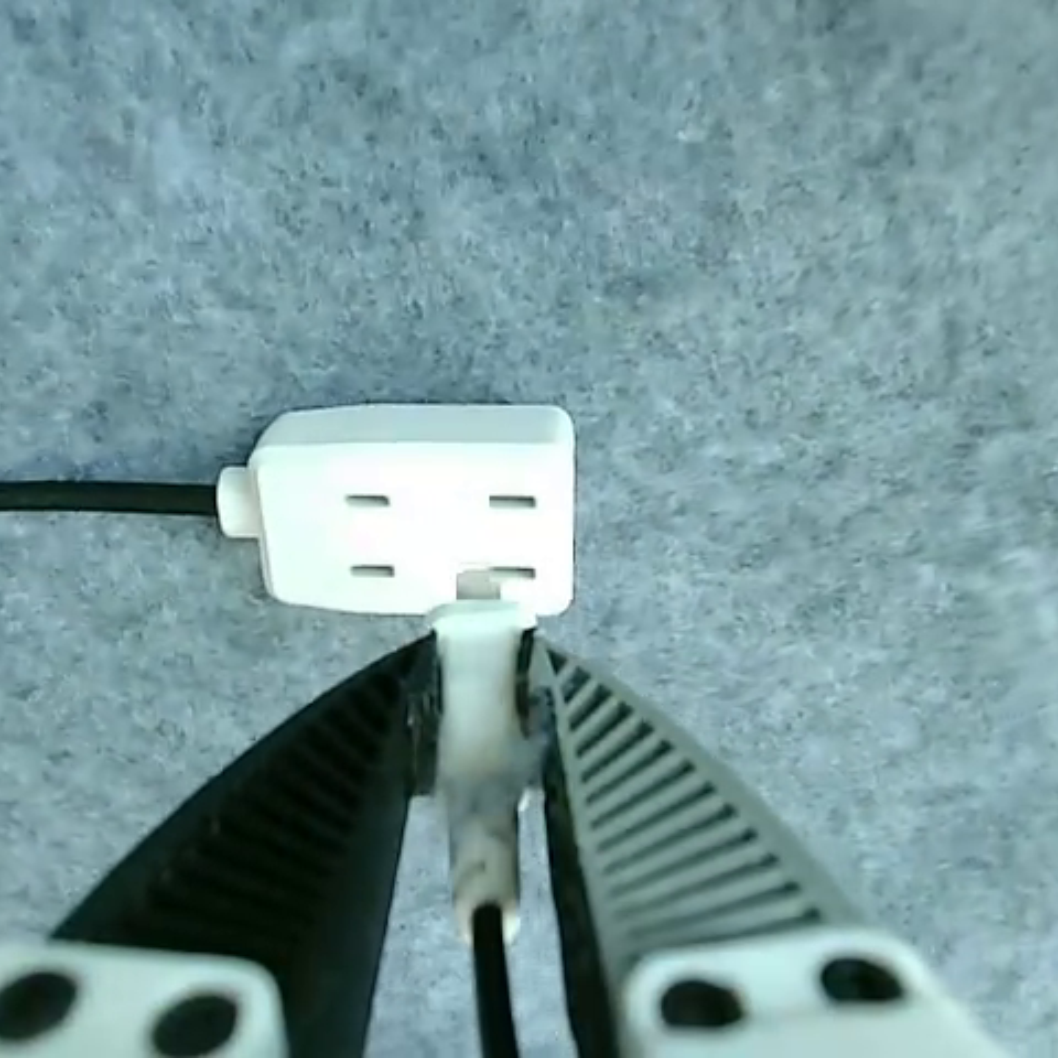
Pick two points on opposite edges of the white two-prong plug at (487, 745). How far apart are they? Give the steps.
Real span: about 3.8 cm
Endpoints: (487, 600), (487, 904)
Span in the image = 904 - 600 = 304 px
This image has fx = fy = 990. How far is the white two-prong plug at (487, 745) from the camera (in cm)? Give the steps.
Distance = focal length * real span / span in the image = 990 * 3.8 / 304 = 12.4 cm
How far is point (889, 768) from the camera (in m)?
0.200
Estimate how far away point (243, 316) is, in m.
0.155
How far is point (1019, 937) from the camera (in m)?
0.222
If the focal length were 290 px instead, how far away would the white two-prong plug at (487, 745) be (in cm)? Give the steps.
Distance = focal length * real span / span in the image = 290 * 3.8 / 304 = 3.6 cm
